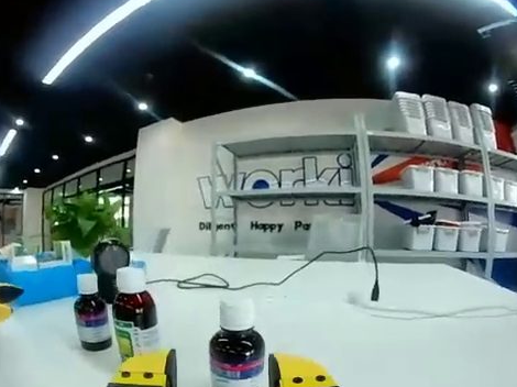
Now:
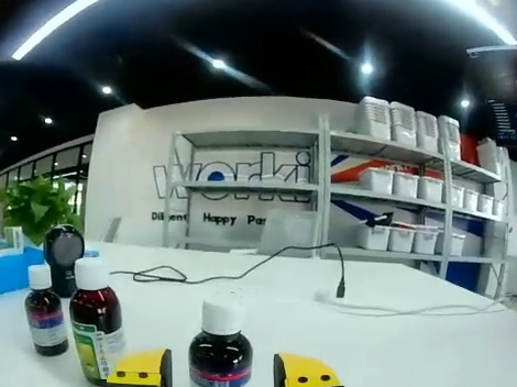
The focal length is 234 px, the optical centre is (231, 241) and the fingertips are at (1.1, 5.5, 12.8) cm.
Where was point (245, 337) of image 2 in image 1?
[258, 333]
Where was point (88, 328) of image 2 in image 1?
[127, 324]
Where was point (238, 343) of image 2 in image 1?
[252, 339]
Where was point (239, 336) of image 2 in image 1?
[252, 332]
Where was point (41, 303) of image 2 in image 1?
[87, 306]
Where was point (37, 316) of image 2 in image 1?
[84, 316]
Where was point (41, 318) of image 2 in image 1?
[87, 318]
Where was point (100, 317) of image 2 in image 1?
[138, 316]
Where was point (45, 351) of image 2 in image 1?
[90, 346]
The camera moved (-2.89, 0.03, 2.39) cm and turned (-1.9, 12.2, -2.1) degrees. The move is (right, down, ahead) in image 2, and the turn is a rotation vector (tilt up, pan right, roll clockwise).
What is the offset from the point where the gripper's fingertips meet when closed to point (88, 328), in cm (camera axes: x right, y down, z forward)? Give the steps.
Match in image 1: (127, 324)
Lens distortion: too large to triangulate
Estimated depth: about 15.1 cm
Right of the camera: about -11.4 cm
Down from the camera: about 6.9 cm
Offset = (right, down, depth) - fingertips = (-11.4, 6.9, 15.1) - (1.1, 5.5, 12.8) = (-12.5, 1.4, 2.3) cm
Between the fingers? no
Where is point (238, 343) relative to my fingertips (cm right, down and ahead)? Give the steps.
Match in image 1: (252, 339)
Lens distortion: small
Corrected for the turn = (252, 339) rotated by (1.9, -12.2, 2.1) degrees = (199, 330)
Parallax in x = 199 - 238 = -39 px
Pixels from centre = 199 - 231 = -32 px
Depth = (focal length * move right - pixels from centre * move ahead) / parallax = (234 * (-2.89) - (-32) * 2.39) / (-39) = (-676.26 - (-76.48)) / (-39) = -599.78 / (-39) = 15.4 cm
Right of the camera: about 0.5 cm
Down from the camera: about 7.2 cm
Offset = (right, down, depth) - fingertips = (0.5, 7.2, 15.4) - (1.1, 5.5, 12.8) = (-0.6, 1.7, 2.6) cm
Between the fingers? no
